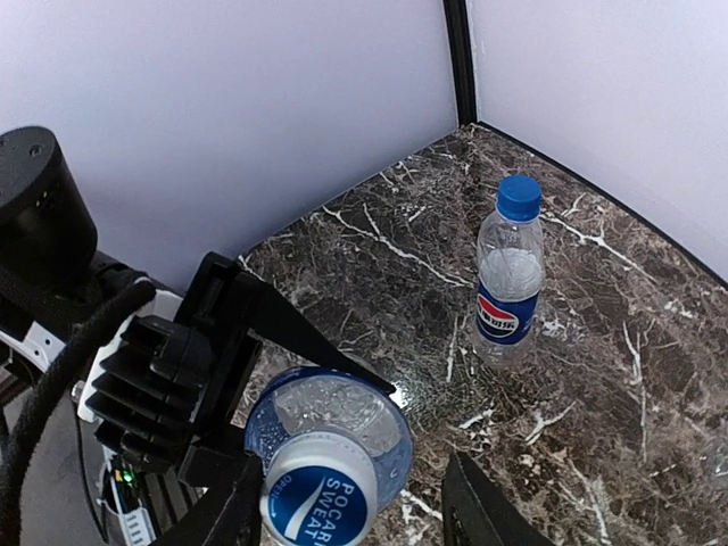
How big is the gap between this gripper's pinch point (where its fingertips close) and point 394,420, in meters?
0.046

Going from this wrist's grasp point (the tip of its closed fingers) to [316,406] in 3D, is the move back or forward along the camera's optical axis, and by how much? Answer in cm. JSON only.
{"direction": "forward", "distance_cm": 3.6}

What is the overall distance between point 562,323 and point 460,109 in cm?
50.4

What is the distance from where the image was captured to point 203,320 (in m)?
0.154

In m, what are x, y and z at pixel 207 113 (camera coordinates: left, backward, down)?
(0.207, -0.497, -0.229)

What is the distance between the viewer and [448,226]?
1.803 ft

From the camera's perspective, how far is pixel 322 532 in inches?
3.21

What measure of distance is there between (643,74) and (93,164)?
0.749m

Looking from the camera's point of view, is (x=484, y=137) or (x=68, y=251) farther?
(x=484, y=137)

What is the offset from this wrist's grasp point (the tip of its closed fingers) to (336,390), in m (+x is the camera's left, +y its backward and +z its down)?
(0.006, -0.042, -0.010)

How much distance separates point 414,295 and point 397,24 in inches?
17.66

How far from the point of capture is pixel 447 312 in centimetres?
46.4

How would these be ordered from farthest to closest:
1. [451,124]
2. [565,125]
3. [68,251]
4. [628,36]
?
[451,124], [565,125], [628,36], [68,251]

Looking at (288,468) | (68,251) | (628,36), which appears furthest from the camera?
(628,36)

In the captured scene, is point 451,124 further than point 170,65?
Yes

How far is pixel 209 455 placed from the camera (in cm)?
14.0

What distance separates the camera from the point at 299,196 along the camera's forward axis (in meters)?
0.667

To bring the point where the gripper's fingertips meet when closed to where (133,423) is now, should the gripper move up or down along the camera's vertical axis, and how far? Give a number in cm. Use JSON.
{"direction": "up", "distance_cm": 1.9}

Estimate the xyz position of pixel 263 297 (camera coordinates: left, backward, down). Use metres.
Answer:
(0.037, -0.160, 0.010)

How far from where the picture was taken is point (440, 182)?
0.614m

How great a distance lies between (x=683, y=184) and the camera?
1.287 ft

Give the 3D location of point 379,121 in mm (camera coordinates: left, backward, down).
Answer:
(-47, -658, -272)

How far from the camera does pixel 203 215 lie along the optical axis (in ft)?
1.929

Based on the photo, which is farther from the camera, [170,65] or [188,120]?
[188,120]

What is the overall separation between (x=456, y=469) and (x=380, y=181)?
0.600m

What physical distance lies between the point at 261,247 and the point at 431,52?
0.463m

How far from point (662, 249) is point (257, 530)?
0.585 metres
